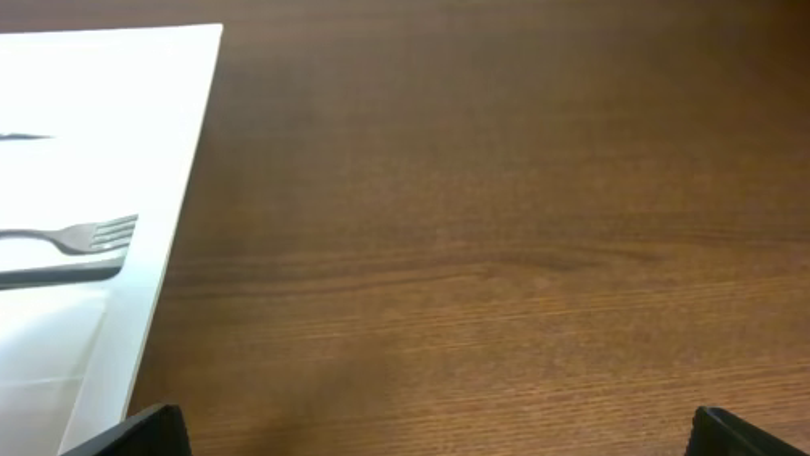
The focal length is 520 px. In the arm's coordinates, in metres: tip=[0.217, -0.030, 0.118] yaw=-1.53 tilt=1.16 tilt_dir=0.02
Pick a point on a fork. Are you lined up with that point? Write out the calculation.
Fork: at (102, 236)
Where the gripper would land if lowered vertically: below the image
Error right in the image ≈ -0.182 m
Error up in the image ≈ 0.159 m
Image right, in the arm's axes = (cos(yaw), sin(yaw)) = (cos(-1.53), sin(-1.53)) = (0.041, -0.999)
Image up, in the arm's axes = (-sin(yaw), cos(yaw)) = (0.999, 0.041)
Move = error right * image right + error up * image up = -0.182 * (0.041, -0.999) + 0.159 * (0.999, 0.041) = (0.151, 0.188) m
New position = tip + move = (0.217, -0.030) + (0.151, 0.188) = (0.368, 0.158) m
Distance to move = sqrt(0.151^2 + 0.188^2) = 0.241 m
Lined up (within 0.02 m)? 0.241 >= 0.02, so no
